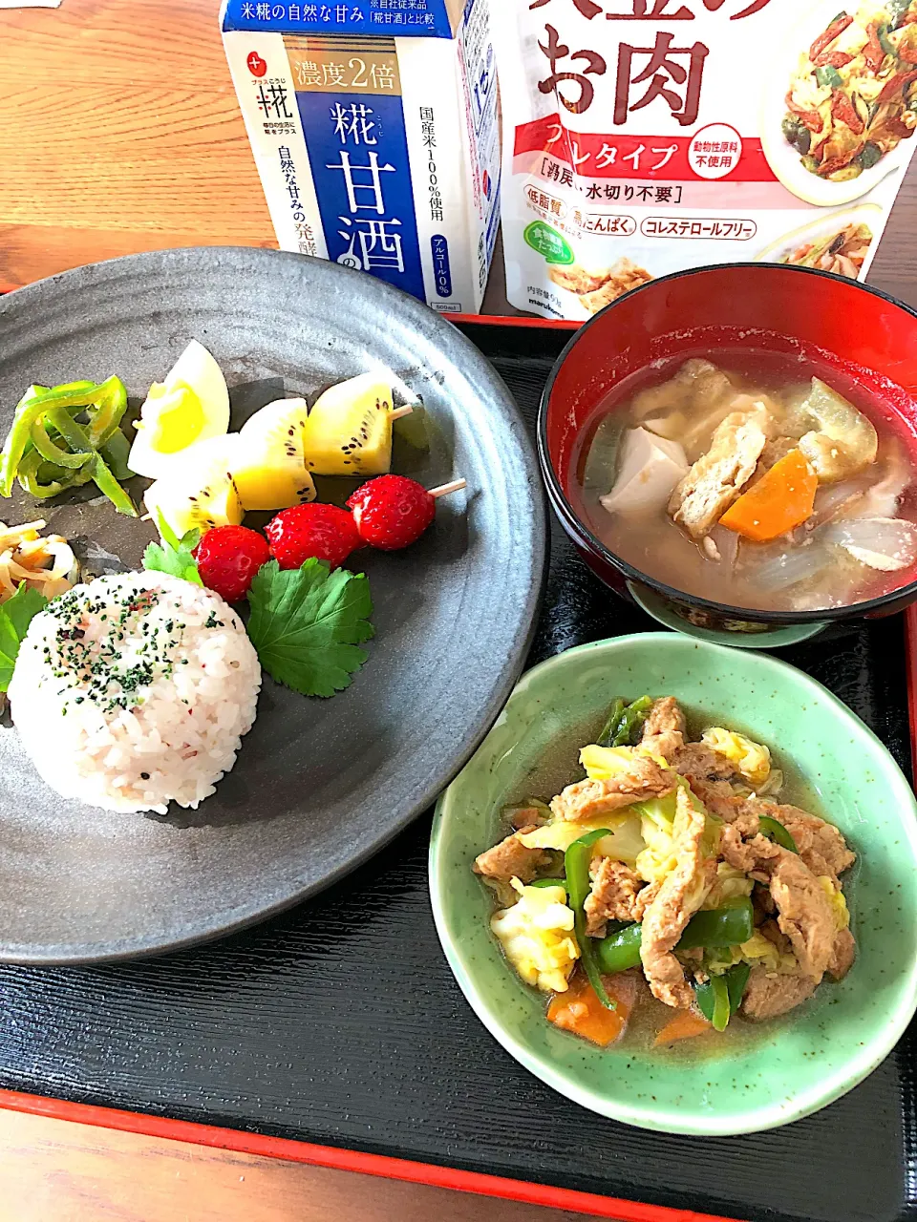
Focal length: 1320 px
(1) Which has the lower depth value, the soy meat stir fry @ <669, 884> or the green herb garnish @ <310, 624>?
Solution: soy meat stir fry
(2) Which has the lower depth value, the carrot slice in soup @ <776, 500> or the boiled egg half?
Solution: carrot slice in soup
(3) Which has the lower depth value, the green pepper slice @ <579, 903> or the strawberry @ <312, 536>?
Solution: green pepper slice
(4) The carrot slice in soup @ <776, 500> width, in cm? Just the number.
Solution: 1.8
